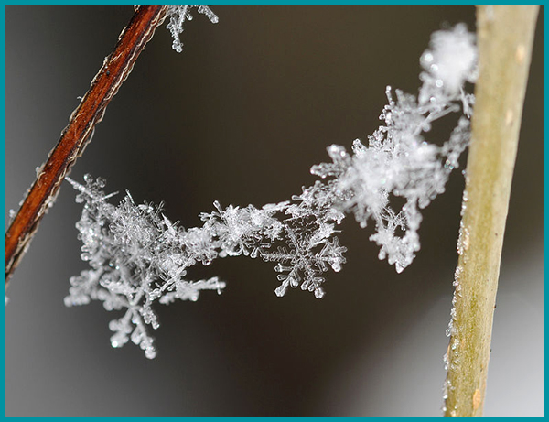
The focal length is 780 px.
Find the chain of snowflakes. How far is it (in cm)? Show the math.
Pixel: (285, 226)
Edge pixels: (69, 303), (468, 124)
Span in the image = √((468 - 69)² + (303 - 124)²) = 437 px
True span ≈ 1.5 cm
Depth = focal length · true span / span in the image = 780 · 1.5 / 437 = 2.7 cm
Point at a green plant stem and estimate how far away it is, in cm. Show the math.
Pixel: (486, 198)
Edge pixels: (461, 415), (511, 5)
Span in the image = √((511 - 461)² + (415 - 5)²) = 413 px
True span ≈ 1.2 cm
Depth = focal length · true span / span in the image = 780 · 1.2 / 413 = 2.3 cm
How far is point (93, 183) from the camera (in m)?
0.029
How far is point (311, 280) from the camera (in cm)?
2.8
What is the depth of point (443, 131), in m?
0.043
